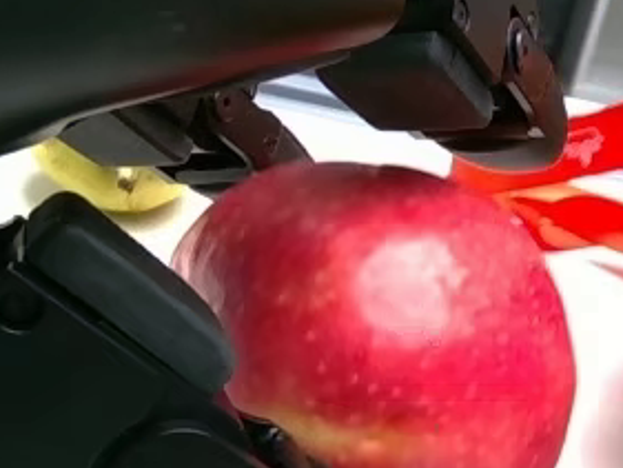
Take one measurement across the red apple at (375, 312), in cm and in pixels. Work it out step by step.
Actual size ≈ 6.7 cm
Edge pixels: (230, 190), (554, 462)
Size in the image = sqrt((554 - 230)^2 + (462 - 190)^2) = 423 px
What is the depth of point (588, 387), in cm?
23.7
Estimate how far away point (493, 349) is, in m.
0.129
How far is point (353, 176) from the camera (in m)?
0.135
